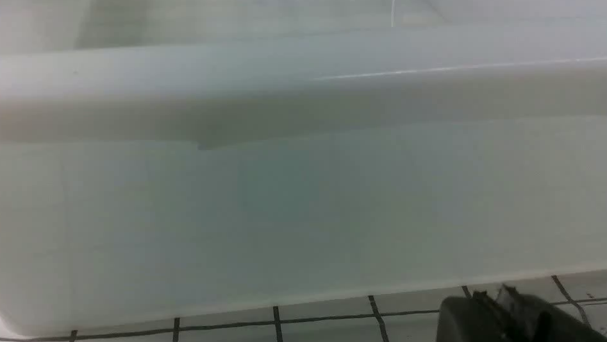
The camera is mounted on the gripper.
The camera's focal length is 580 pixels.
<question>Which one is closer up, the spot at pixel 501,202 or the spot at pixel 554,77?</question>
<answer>the spot at pixel 554,77</answer>
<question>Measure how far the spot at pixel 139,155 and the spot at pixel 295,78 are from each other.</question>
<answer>approximately 63 mm</answer>
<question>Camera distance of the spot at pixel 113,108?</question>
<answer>approximately 161 mm</answer>
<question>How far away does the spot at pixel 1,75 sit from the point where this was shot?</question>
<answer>approximately 162 mm</answer>
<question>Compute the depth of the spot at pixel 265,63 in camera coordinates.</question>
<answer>approximately 170 mm</answer>
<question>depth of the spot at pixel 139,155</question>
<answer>approximately 192 mm</answer>
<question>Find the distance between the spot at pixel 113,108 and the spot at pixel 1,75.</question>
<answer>approximately 34 mm</answer>
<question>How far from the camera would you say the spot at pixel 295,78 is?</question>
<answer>approximately 166 mm</answer>
